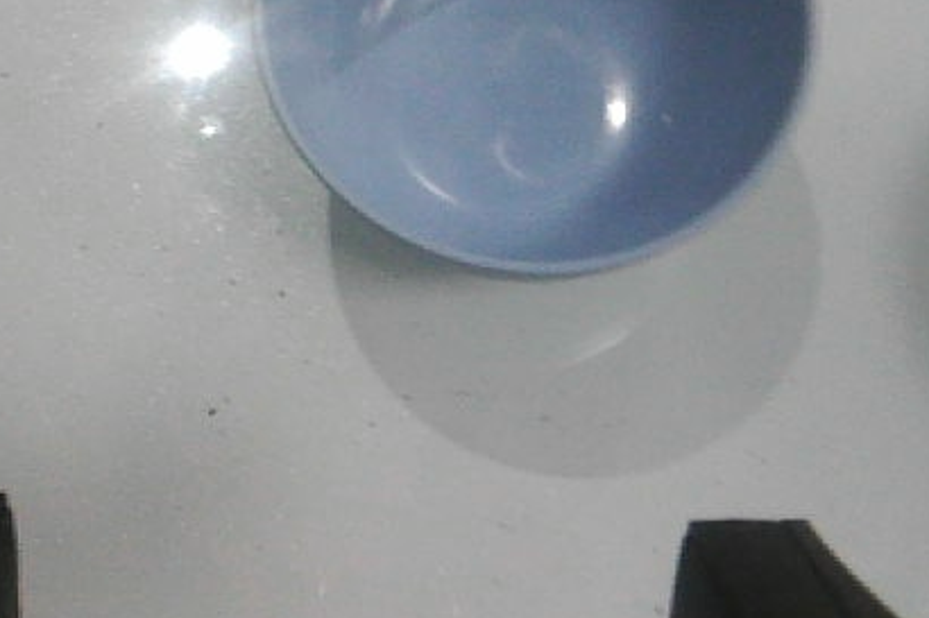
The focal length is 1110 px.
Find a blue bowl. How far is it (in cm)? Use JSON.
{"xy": [535, 37], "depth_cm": 32.5}
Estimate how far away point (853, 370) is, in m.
0.299
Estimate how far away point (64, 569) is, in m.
0.295
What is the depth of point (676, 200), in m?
0.274
